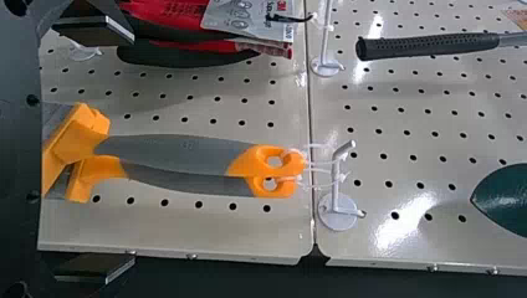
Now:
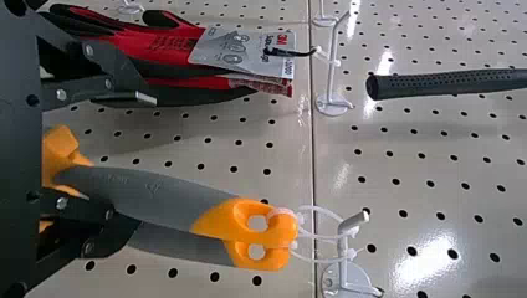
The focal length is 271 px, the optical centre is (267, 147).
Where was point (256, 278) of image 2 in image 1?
[266, 206]
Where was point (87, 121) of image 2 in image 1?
[105, 83]
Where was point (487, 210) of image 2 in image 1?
[450, 152]
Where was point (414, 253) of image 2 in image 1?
[390, 186]
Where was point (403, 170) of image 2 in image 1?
[385, 122]
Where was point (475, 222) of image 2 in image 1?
[440, 162]
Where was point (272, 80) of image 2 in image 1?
[275, 43]
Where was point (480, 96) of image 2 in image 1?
[454, 58]
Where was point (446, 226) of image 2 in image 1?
[417, 165]
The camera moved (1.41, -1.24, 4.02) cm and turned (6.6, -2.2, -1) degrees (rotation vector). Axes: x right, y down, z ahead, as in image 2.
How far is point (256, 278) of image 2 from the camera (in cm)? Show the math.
In image 1: (266, 206)
Lens distortion: small
With the camera's turn undone = (266, 206) rotated by (-6.6, 2.2, 1) degrees = (275, 240)
Parallax in y = 240 - 278 = -38 px
Pixels from centre = 240 - 147 = 93 px
Depth = (focal length · move down - pixels from centre · move ahead) / parallax = (271 · (-1.24) - 93 · 4.02) / (-38) = (-336.04 - 373.86) / (-38) = -709.9 / (-38) = 18.7 cm
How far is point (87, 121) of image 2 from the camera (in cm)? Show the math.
In image 1: (105, 83)
Lens distortion: small
With the camera's turn undone = (105, 83) rotated by (-6.6, 2.2, 1) degrees = (123, 114)
Parallax in x = 123 - 87 = 36 px
Pixels from centre = 123 - 267 = -144 px
Depth = (focal length · move right - pixels from centre · move ahead) / parallax = (271 · 1.41 - (-144) · 4.02) / 36 = (382.11 - (-578.88)) / 36 = 960.99 / 36 = 26.7 cm
